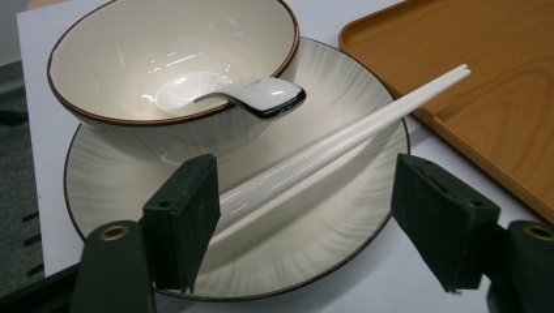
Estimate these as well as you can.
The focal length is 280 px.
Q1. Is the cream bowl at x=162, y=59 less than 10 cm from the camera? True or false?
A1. False

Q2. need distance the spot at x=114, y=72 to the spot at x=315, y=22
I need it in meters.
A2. Roughly 0.187 m

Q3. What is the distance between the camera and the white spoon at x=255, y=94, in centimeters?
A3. Roughly 8.6 cm

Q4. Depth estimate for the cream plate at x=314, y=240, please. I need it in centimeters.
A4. Roughly 13.7 cm

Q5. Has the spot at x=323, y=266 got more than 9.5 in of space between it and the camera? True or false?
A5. False

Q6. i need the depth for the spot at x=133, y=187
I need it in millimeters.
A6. Roughly 159 mm

